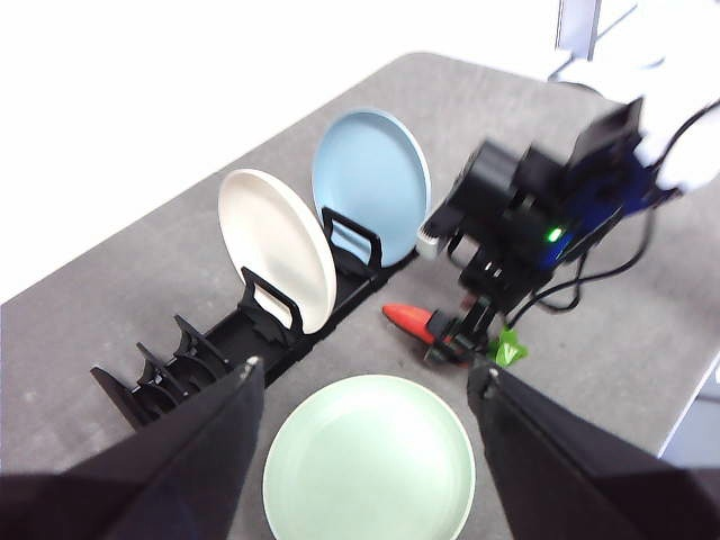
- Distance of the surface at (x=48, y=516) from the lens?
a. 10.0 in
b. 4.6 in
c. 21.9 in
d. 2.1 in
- d
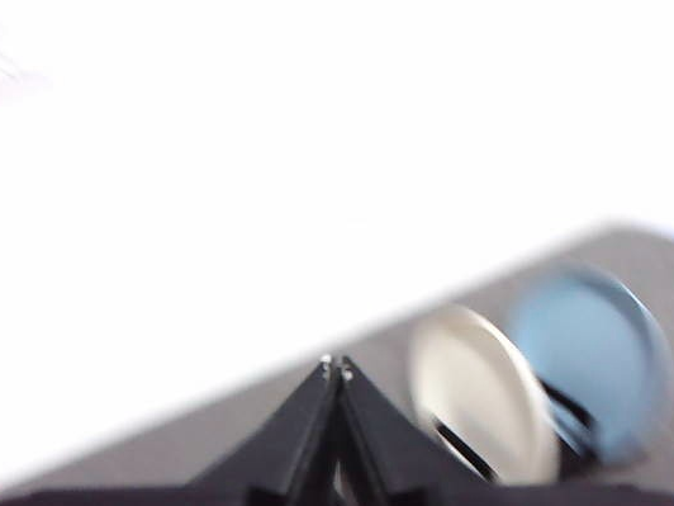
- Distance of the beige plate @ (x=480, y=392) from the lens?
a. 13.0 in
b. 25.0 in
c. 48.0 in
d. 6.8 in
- b
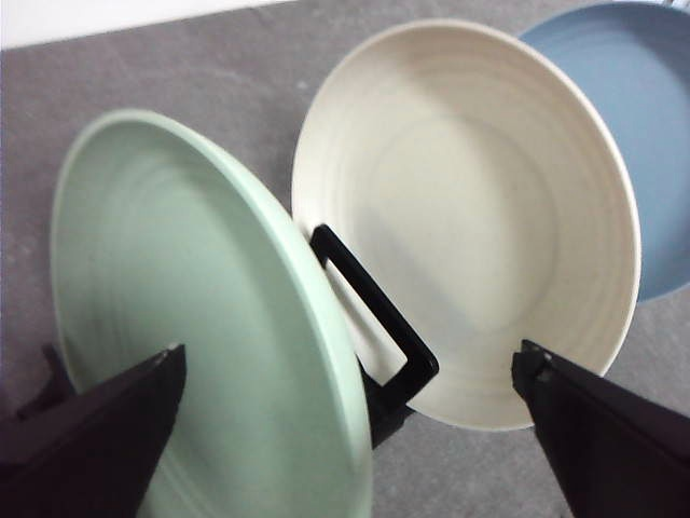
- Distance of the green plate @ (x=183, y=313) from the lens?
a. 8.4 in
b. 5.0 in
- a
